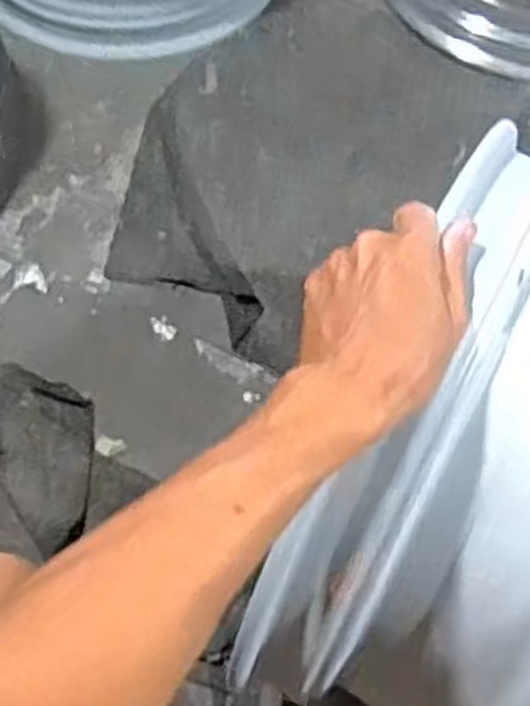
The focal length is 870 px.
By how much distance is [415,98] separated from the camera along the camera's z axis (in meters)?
1.135

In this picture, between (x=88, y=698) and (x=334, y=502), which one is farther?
(x=334, y=502)

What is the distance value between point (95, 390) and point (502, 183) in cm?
53.3

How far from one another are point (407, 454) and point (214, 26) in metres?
0.888

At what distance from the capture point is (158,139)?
1083mm

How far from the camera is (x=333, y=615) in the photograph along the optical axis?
1.629 feet

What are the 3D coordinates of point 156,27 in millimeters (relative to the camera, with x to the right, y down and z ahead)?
(-148, -448, 1186)

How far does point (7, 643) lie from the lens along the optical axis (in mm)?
307

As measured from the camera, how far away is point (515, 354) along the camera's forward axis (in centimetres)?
48.2

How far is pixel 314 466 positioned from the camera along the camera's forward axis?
1.254ft

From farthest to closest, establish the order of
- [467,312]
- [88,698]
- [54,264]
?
[54,264], [467,312], [88,698]

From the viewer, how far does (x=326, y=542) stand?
0.480 metres

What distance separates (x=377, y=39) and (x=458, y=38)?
0.139 meters

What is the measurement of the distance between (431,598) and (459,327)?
15.6 centimetres

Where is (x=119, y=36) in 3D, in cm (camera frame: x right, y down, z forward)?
(-20.1, -44.0, 119.9)

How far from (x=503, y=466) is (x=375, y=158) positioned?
0.691 meters

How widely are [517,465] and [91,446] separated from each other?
0.523 meters

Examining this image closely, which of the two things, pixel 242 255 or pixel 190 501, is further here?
pixel 242 255

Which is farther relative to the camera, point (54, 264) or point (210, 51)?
point (210, 51)

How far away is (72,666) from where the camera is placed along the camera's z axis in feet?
1.028

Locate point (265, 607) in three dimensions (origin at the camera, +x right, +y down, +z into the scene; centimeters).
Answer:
(0.0, 14.2, 49.2)

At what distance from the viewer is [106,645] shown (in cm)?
32.2

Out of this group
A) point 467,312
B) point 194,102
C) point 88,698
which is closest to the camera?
point 88,698
